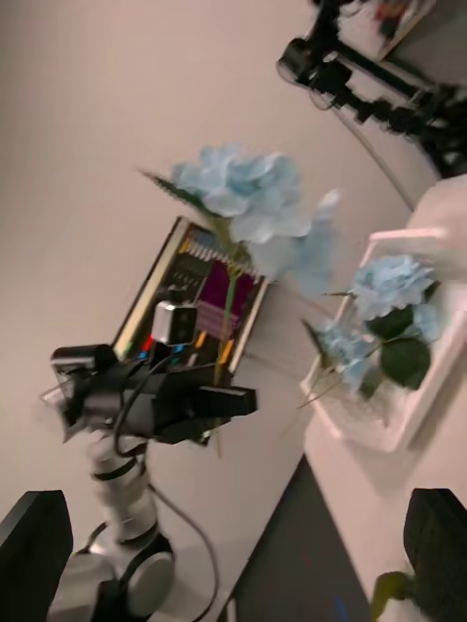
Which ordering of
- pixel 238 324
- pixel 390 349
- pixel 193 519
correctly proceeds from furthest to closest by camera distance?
pixel 193 519, pixel 238 324, pixel 390 349

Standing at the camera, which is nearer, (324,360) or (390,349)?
(390,349)

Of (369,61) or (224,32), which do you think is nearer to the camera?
(369,61)

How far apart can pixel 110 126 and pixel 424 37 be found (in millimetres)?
1789

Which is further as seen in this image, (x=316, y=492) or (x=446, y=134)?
(x=316, y=492)

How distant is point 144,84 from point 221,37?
503 millimetres

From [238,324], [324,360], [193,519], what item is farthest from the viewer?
[193,519]

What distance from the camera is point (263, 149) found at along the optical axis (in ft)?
7.316

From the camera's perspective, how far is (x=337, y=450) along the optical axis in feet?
2.729

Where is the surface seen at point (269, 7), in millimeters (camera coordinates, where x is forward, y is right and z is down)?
(2102, 230, -1699)

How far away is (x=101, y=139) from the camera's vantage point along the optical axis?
7.229ft

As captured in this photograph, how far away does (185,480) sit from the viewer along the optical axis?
252.7 centimetres

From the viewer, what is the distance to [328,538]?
2011 millimetres

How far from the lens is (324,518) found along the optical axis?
212.1 cm

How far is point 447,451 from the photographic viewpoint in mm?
545

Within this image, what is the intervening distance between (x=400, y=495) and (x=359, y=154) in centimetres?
210.8

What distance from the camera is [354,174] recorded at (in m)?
2.266

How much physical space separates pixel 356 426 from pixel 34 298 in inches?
85.56

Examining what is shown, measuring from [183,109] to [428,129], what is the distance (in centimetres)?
167.8

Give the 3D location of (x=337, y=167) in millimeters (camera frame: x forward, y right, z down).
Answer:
(2256, 643, -859)

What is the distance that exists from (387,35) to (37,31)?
1.926 m

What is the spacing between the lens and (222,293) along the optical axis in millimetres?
2102

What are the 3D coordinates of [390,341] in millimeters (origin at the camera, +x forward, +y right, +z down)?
(688, 292, 53)
